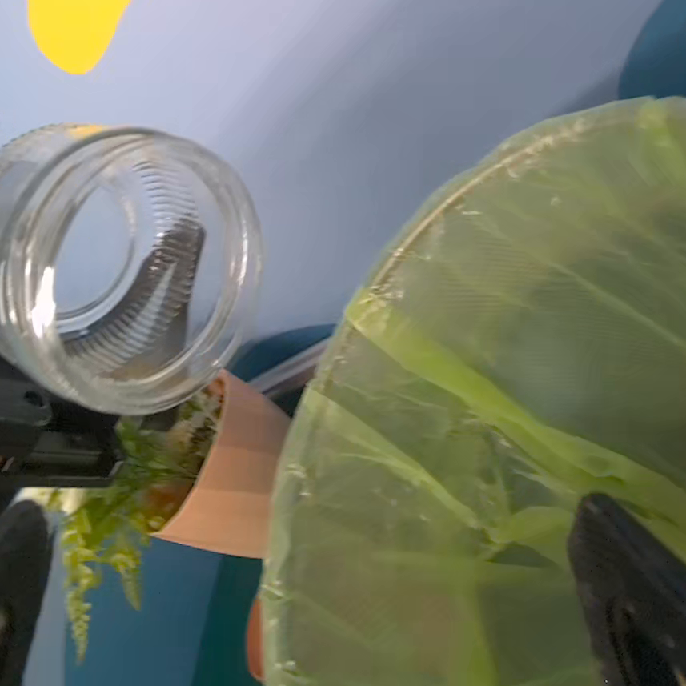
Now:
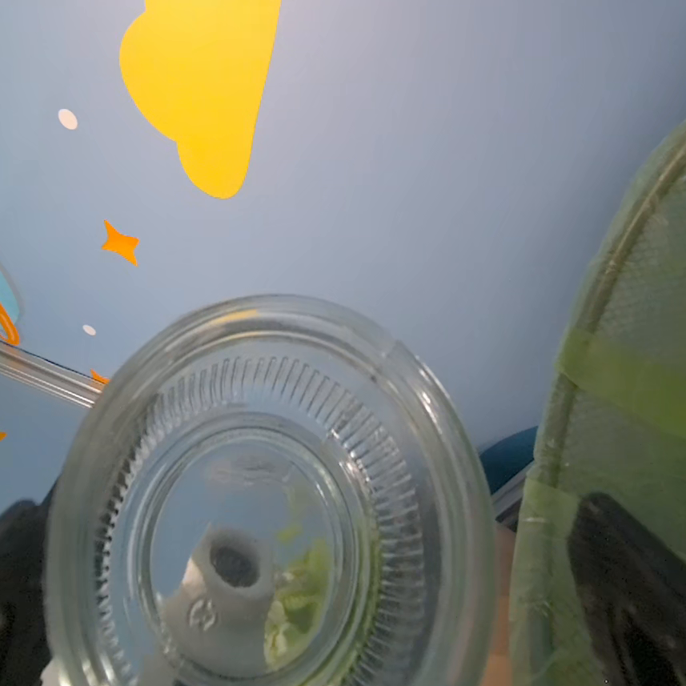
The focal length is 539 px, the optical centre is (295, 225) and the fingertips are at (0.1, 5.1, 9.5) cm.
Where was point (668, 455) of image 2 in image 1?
[400, 381]
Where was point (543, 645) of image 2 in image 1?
[293, 498]
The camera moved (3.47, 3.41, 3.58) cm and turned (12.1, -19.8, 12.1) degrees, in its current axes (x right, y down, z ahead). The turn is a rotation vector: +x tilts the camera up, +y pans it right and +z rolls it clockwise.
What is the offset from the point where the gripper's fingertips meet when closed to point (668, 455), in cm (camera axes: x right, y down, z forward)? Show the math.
Match in image 1: (400, 381)
Lens distortion: small
Corrected for the turn = (400, 381) rotated by (-12.1, 19.8, -12.1) degrees = (693, 497)
Parallax in y = 497 - 455 = 42 px
Pixels from centre = 497 - 225 = 272 px
Depth = (focal length × move down - pixels from centre × move ahead) / parallax = (539 × 3.41 - 272 × 3.58) / 42 = (1837.99 - 973.76) / 42 = 864.23 / 42 = 20.6 cm
Right of the camera ≈ 14.3 cm
Down from the camera ≈ 8.2 cm
From the fingertips = (right, down, depth) - fingertips = (14.3, 8.2, 20.6) - (0.1, 5.1, 9.5) = (14.2, 3.1, 11.1) cm
Is that point where the fingertips would close? no
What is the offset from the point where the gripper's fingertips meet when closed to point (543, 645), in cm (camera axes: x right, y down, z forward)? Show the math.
Match in image 1: (293, 498)
Lens distortion: small, but non-square pixels can throw off triangulation
Depth by eye ≈ 18.1 cm
Right of the camera ≈ 8.3 cm
Down from the camera ≈ 13.2 cm
From the fingertips = (right, down, depth) - fingertips = (8.3, 13.2, 18.1) - (0.1, 5.1, 9.5) = (8.2, 8.1, 8.6) cm
Is that point where the fingertips would close? no
